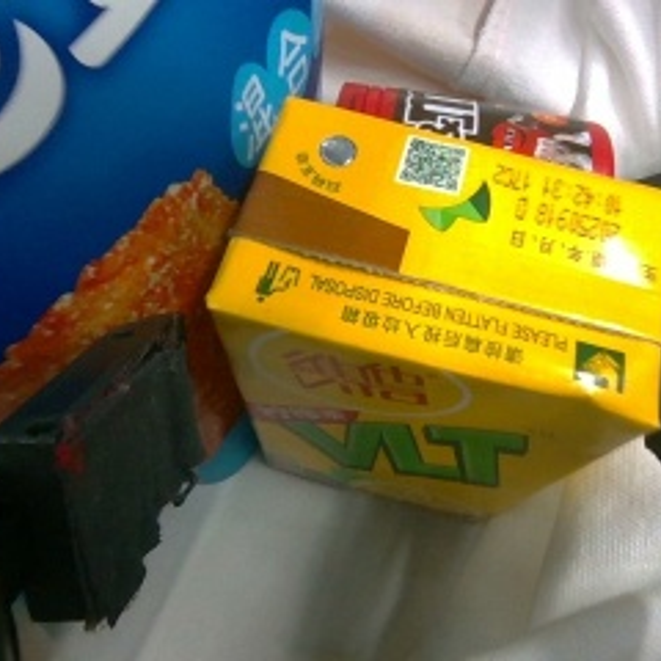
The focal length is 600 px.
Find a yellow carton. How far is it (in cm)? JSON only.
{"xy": [436, 296], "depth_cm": 8.4}
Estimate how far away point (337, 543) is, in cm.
17.1
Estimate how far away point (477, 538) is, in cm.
17.2
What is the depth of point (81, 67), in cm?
7.0
